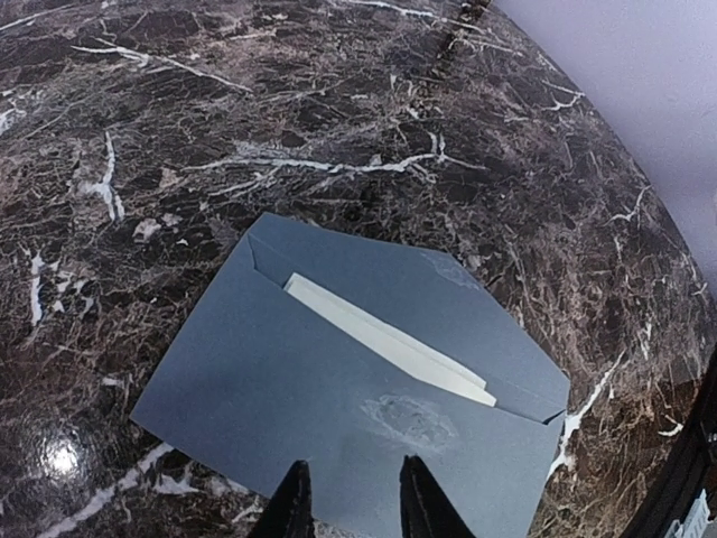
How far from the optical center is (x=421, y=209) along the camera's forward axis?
0.252m

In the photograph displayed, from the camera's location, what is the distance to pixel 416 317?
0.686 feet

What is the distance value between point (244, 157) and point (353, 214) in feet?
0.251

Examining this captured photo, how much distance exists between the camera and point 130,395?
5.96 inches

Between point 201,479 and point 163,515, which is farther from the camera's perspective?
point 201,479

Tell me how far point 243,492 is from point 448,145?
0.278m

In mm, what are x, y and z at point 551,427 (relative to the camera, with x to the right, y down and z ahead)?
(125, 96, 200)

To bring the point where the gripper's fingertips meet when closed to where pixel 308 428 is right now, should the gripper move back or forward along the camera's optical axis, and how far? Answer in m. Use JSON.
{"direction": "forward", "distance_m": 0.072}

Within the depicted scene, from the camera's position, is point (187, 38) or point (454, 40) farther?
point (454, 40)

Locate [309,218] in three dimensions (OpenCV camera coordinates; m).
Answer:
(-0.023, -0.031, 0.221)

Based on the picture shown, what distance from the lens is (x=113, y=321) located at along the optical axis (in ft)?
0.532

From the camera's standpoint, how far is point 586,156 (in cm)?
37.9

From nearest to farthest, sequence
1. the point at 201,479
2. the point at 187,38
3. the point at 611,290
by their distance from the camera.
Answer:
the point at 201,479, the point at 187,38, the point at 611,290

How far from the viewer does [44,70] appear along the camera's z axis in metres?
0.207

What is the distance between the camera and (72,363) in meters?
0.146

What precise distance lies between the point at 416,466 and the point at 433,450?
93mm

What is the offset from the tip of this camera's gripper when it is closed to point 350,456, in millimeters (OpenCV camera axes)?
(-2, 31, 70)

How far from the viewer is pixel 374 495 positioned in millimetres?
160

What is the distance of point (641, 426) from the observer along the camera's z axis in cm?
23.7

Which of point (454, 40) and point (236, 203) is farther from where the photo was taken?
point (454, 40)

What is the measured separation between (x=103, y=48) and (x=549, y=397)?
16.39 inches

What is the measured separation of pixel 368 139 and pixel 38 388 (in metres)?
0.256

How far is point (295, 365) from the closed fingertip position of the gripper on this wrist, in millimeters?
87

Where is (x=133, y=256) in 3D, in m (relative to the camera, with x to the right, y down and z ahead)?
(-0.112, -0.008, 0.179)

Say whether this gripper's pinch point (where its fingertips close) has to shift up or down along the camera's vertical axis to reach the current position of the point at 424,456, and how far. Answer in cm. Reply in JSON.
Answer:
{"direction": "down", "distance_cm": 3.6}

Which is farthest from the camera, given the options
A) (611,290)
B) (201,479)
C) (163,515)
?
(611,290)

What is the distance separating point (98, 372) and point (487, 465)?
0.660 feet
